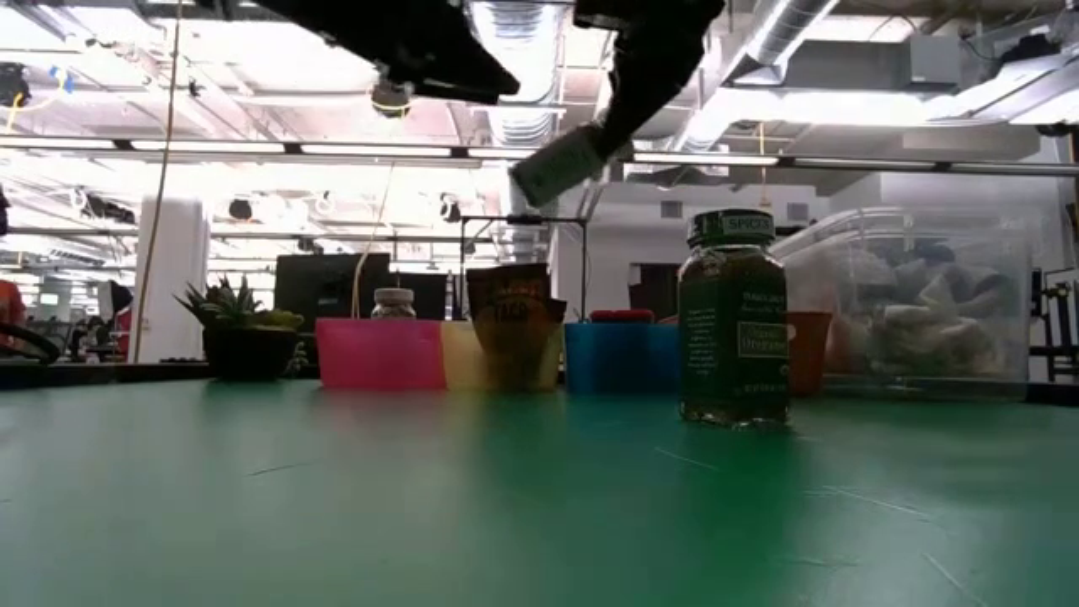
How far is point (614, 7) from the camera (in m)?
0.436
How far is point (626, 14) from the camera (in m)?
0.438
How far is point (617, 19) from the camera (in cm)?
44.0
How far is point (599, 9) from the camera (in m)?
0.438
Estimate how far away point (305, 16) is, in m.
0.392
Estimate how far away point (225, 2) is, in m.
0.369
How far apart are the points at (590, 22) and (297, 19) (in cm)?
23.2
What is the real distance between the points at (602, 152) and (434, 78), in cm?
14.8
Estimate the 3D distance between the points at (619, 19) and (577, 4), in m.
0.036
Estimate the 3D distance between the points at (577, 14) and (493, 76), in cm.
9.1
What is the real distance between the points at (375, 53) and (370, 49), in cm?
0.4
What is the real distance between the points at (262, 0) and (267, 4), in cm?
0.4
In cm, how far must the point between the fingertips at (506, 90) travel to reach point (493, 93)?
3.0
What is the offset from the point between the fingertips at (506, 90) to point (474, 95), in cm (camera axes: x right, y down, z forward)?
-2.9, -0.4, 2.1
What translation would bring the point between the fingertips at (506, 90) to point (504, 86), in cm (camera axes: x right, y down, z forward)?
0.1, 1.1, -3.6
